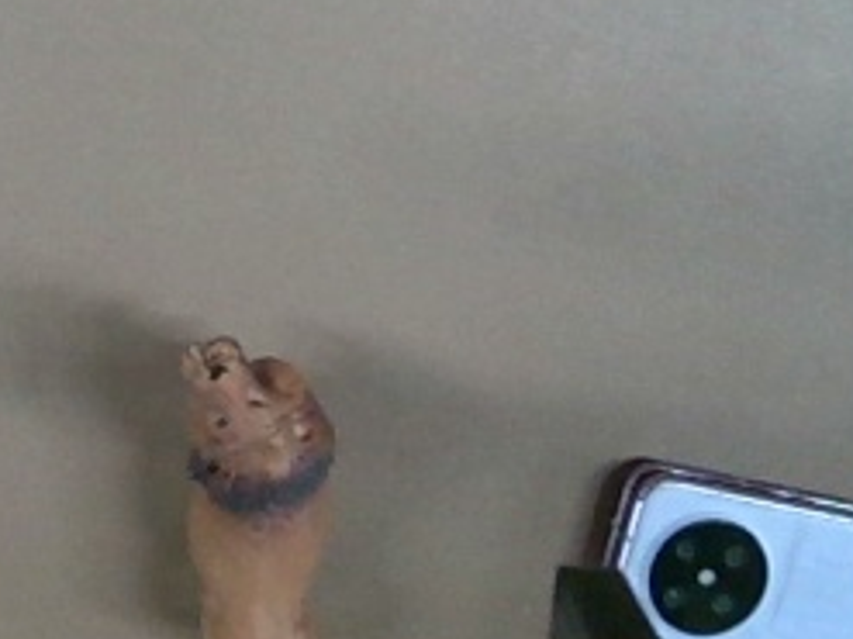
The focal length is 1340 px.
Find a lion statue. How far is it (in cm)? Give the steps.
Position in the image: (260, 544)
Opposite edges: (187, 545), (322, 540)
Size in the image = √((322 − 187)² + (545 − 540)²) = 135 px
Physical size ≈ 3.0 cm
Depth = focal length × physical size / size in the image = 1340 × 3.0 / 135 = 29.8 cm
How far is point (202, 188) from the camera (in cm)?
33.9
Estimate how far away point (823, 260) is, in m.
0.350
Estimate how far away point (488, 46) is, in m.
0.338
